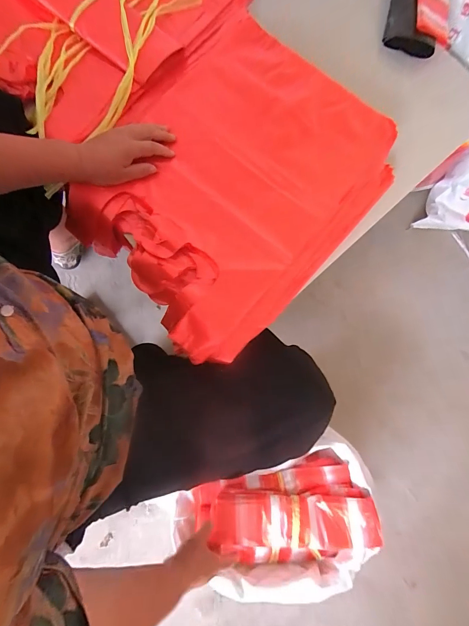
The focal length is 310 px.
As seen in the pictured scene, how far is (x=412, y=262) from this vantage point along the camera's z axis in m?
1.088

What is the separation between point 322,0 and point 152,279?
88.1cm

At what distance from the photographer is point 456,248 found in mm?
1080

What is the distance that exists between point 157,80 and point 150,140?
13.8 centimetres

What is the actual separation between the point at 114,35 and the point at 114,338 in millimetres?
548

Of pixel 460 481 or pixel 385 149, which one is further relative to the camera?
pixel 460 481

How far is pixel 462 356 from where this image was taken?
1114 millimetres

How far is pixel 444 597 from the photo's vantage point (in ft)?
3.321

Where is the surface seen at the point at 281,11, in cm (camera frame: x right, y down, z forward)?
(11.0, -71.4, 66.5)

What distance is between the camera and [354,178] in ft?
1.767

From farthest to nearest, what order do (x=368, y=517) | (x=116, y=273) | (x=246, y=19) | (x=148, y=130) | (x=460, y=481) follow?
(x=460, y=481)
(x=116, y=273)
(x=368, y=517)
(x=246, y=19)
(x=148, y=130)

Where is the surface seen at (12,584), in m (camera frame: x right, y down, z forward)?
(-0.127, 0.151, 0.188)

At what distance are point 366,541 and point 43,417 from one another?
686 mm

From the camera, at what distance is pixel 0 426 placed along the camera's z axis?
226 mm

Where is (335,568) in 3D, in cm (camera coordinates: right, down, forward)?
(18.8, 48.0, 68.8)

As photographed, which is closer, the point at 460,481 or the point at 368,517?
the point at 368,517

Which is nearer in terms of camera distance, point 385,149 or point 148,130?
point 148,130

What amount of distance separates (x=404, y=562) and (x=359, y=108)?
44.26 inches

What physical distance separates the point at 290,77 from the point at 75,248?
66.4 centimetres

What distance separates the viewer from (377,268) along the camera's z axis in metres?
1.054

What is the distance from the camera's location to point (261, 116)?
523 millimetres

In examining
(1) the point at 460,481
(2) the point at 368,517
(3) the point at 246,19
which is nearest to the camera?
(3) the point at 246,19

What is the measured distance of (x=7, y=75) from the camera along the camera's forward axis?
18.22 inches
